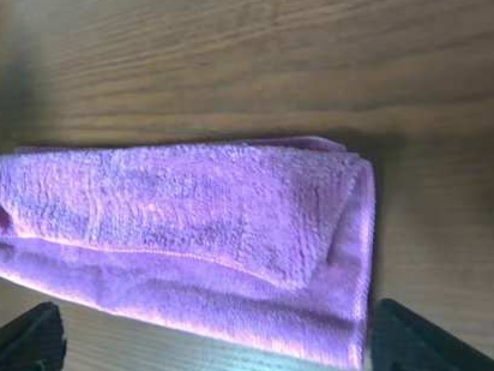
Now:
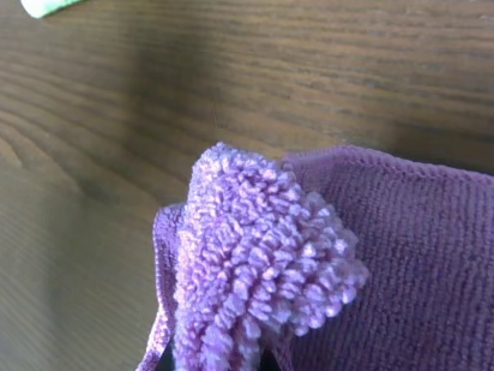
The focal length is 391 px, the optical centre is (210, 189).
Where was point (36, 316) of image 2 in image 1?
out of view
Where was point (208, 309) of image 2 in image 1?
moved
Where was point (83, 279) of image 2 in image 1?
out of view
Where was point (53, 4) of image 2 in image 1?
out of view
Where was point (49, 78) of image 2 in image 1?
out of view
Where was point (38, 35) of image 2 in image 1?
out of view
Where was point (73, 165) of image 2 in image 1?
out of view
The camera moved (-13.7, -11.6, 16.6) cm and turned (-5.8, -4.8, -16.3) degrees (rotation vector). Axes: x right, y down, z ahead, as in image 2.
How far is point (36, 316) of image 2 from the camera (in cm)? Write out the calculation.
Same point in image 1: out of view, so can't triangulate
Estimated depth ≈ 23.8 cm
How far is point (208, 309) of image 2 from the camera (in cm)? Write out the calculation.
Same point in image 1: it moved, so can't triangulate
Estimated depth ≈ 7.8 cm
